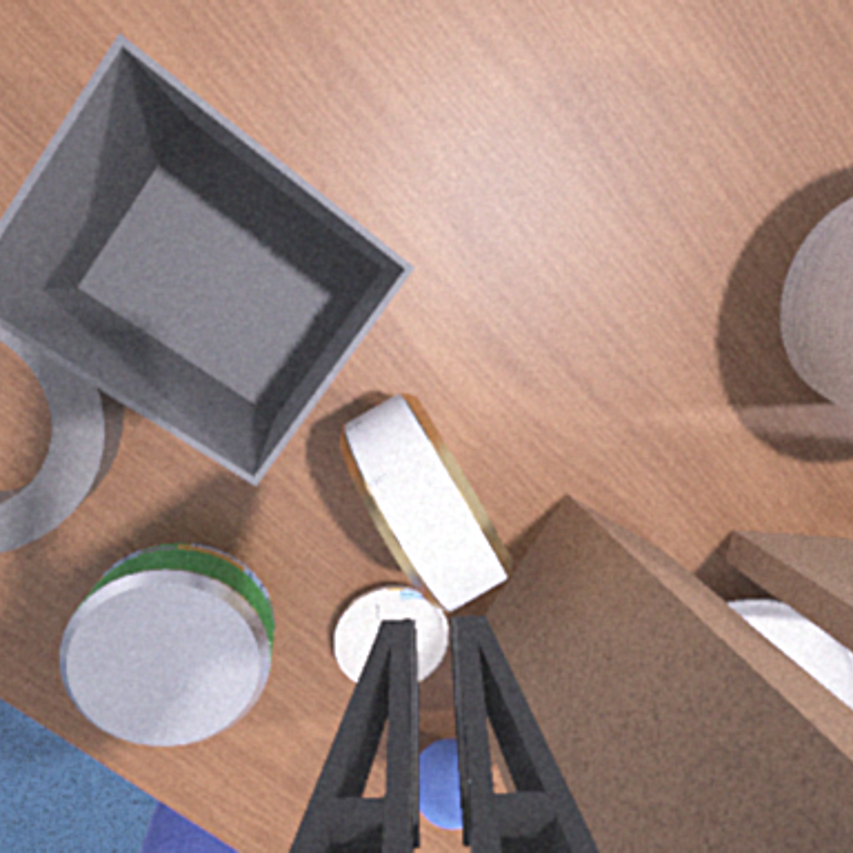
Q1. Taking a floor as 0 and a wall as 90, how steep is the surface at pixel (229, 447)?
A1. 89 deg

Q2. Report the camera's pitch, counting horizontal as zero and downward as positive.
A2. 73 deg

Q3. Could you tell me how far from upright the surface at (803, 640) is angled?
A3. 69 deg

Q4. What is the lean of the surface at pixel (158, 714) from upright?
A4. 90 deg

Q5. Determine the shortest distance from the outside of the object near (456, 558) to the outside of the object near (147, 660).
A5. 7 centimeters

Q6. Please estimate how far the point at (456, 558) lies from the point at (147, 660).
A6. 14 centimeters

